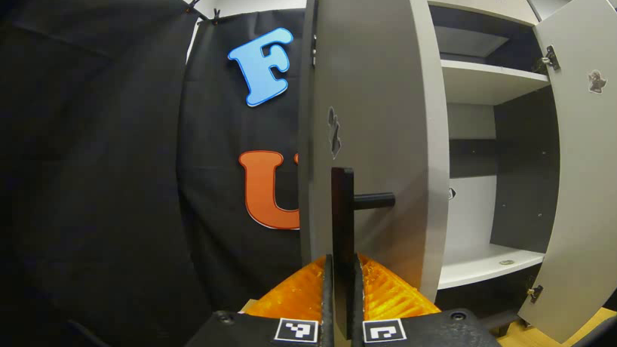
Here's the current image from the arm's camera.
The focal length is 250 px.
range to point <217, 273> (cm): 82
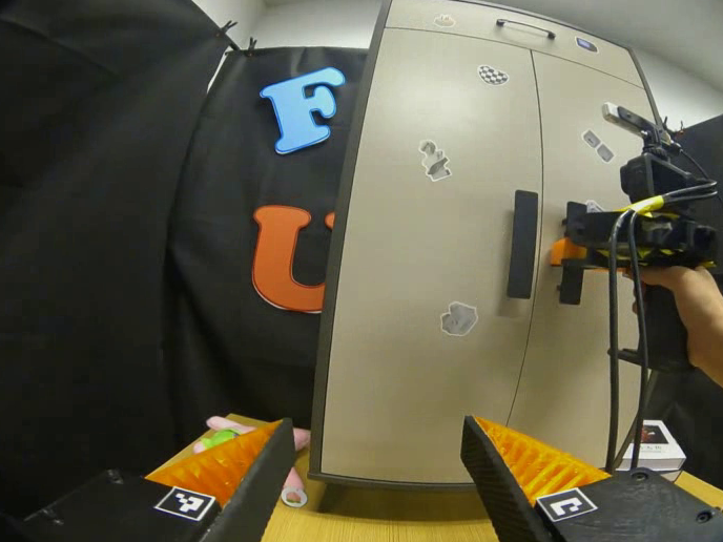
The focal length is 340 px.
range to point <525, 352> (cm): 38
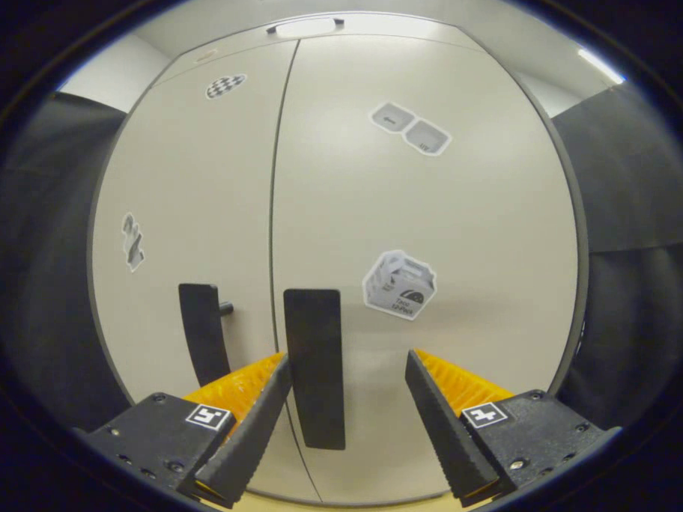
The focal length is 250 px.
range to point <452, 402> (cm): 8
